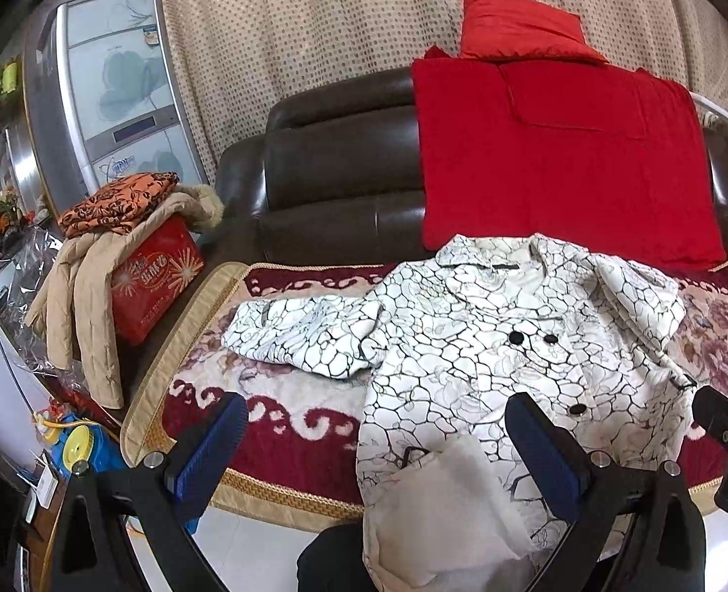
<question>The red cover seen at (x=563, y=164) vs the brown sofa seen at (x=336, y=175), which is nearer the lens?</question>
<answer>the red cover</answer>
<question>Compute the depth of the flowered blanket seen at (x=276, y=411) in camera coordinates. I need it in meters. A rough figure will do.</question>
<answer>0.39 meters</answer>
<question>Please tell me the depth of the point at (x=623, y=281) as seen from the camera. I need it in meters. A rough figure will do.</question>
<answer>0.30 meters</answer>
<question>depth of the point at (x=224, y=279)
I need it in meters. A rough figure will do.</question>
<answer>0.71 meters</answer>
<question>If you measured from the camera, would the red box seen at (x=153, y=277) or the white jacket seen at (x=499, y=353) be closer?</question>
<answer>the white jacket</answer>
